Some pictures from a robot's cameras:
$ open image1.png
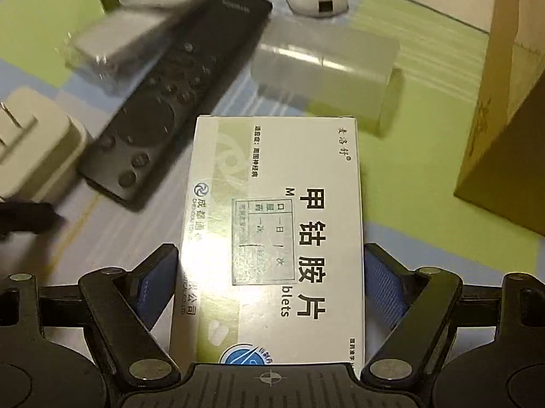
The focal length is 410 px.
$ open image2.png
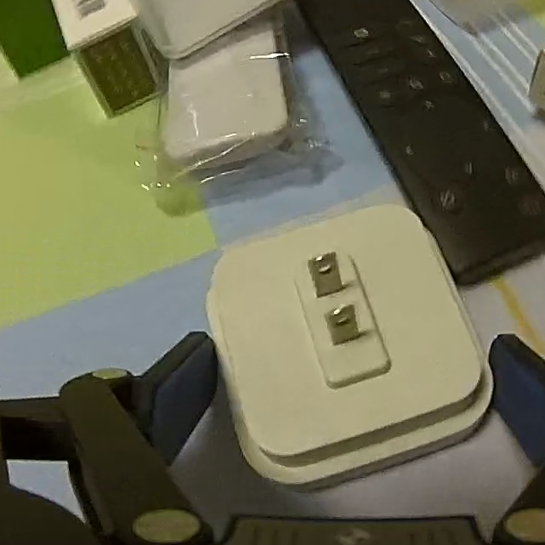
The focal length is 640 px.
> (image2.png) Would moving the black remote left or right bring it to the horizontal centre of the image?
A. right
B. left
B
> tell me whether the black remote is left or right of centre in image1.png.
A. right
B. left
B
